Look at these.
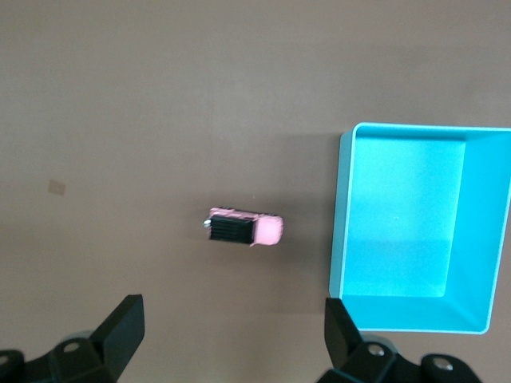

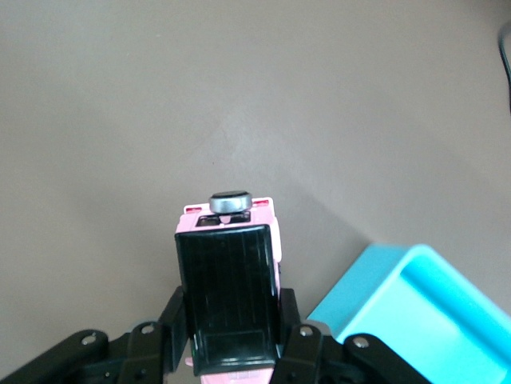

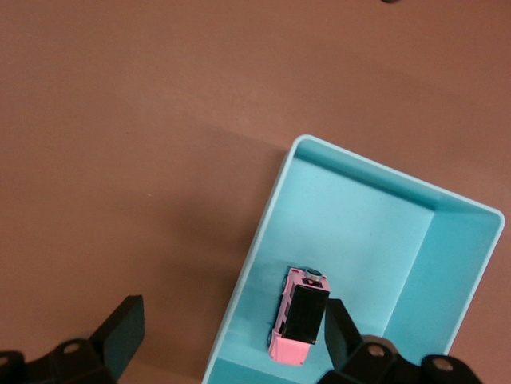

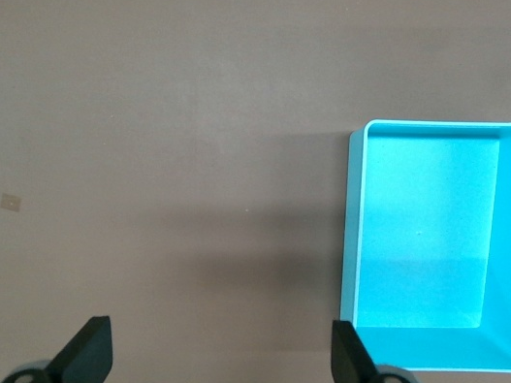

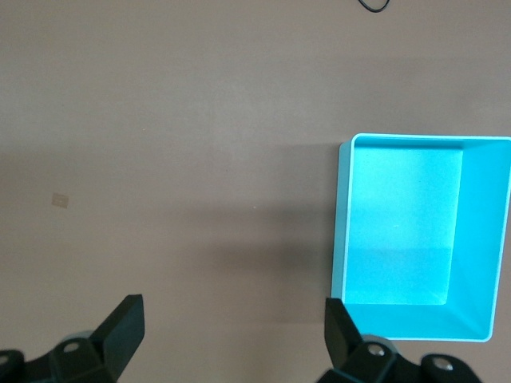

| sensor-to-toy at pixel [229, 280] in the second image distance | 0.137m. |
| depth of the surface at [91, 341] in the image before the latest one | 0.129m. |
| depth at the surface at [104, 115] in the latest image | 0.541m. |
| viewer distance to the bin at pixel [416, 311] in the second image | 0.358m. |
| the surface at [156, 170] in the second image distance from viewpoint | 0.353m. |
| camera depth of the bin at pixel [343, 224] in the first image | 0.477m. |
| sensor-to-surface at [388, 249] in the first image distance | 0.568m. |
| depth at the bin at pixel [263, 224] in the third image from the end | 0.310m. |
